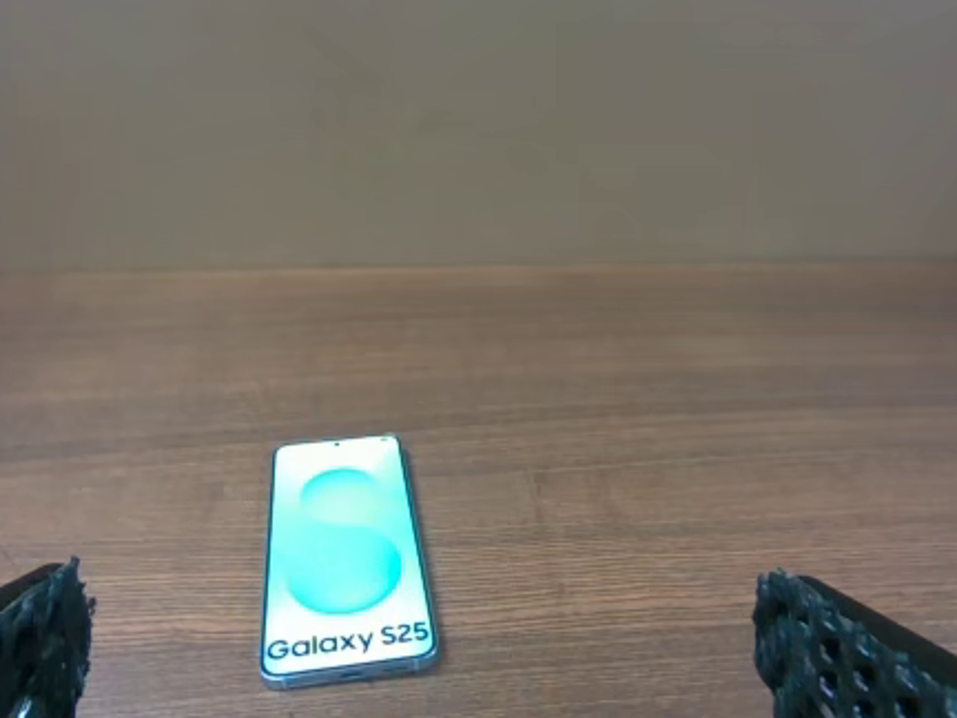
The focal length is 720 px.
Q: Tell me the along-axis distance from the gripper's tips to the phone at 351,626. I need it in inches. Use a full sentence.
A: For the fingertips to be even with the phone at 351,626, the arm must advance 5.5 in.
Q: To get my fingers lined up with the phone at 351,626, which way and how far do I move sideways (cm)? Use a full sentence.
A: To line the gripper up with the phone at 351,626, it needs to move 3.4 cm left.
